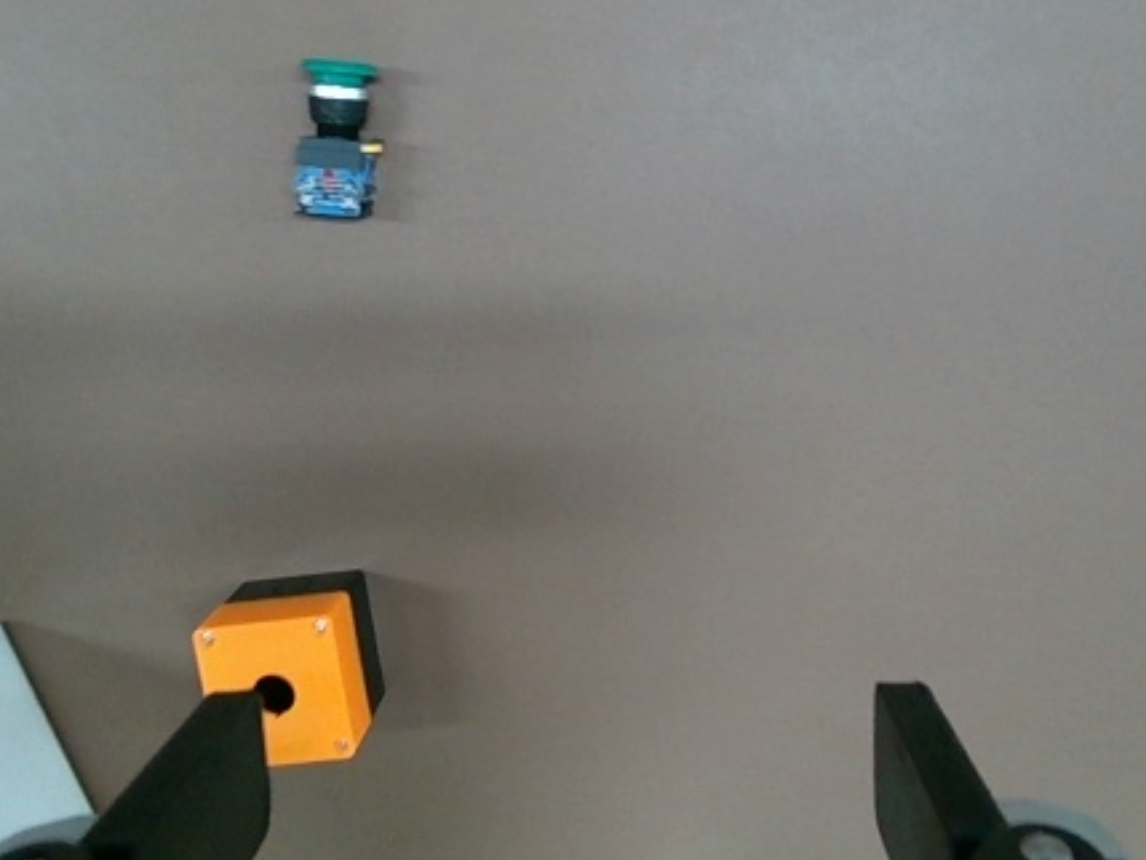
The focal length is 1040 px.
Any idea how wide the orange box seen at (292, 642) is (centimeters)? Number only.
8.8
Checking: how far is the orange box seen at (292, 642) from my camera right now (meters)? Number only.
0.516
